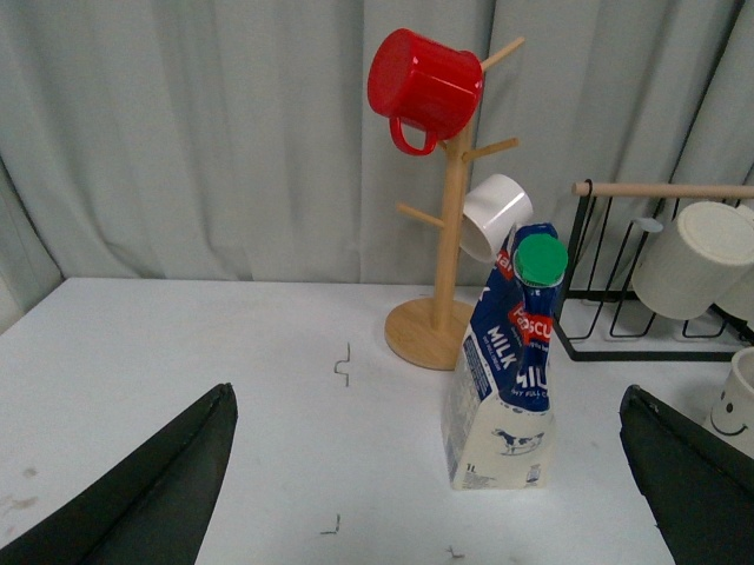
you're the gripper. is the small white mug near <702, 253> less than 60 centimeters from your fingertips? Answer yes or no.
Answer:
Yes.
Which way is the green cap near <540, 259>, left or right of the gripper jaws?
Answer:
Right.
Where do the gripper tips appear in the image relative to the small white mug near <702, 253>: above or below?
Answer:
Below.
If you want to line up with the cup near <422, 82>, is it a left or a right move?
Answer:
Right.
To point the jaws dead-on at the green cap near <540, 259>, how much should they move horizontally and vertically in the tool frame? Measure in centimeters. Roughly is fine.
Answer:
9 centimeters right; 5 centimeters down.
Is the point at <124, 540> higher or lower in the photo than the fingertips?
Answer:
Lower.
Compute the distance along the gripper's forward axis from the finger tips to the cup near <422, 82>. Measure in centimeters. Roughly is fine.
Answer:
30 centimeters.
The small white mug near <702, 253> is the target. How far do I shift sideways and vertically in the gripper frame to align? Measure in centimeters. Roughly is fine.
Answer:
28 centimeters right; 11 centimeters down.
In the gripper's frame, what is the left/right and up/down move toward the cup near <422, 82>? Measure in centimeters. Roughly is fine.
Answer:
3 centimeters right; 3 centimeters up.
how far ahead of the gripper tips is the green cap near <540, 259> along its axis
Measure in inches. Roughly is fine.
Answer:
7 inches.
